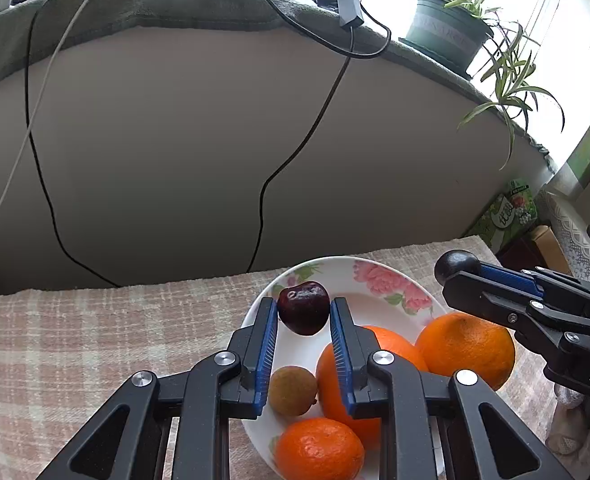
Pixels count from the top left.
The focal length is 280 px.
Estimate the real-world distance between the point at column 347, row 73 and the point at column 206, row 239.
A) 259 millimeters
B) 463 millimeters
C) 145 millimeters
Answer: A
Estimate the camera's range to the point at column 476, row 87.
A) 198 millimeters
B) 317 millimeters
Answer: B
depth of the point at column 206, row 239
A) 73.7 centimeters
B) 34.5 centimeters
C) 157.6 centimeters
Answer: B
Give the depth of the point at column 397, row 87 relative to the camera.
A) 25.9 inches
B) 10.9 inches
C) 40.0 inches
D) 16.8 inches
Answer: B
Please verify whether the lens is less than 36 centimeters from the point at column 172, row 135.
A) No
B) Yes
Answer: B
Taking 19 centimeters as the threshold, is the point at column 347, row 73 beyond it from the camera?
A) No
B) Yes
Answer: B
